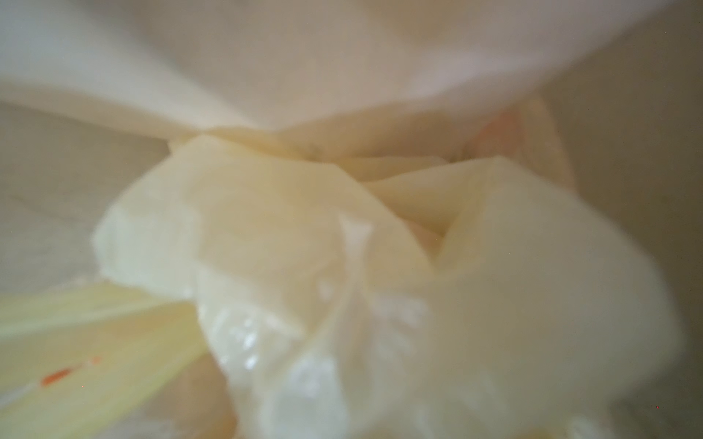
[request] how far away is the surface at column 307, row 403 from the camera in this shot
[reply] 68 mm
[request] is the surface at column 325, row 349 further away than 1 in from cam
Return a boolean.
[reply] true
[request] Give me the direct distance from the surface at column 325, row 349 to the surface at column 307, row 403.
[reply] 14 mm
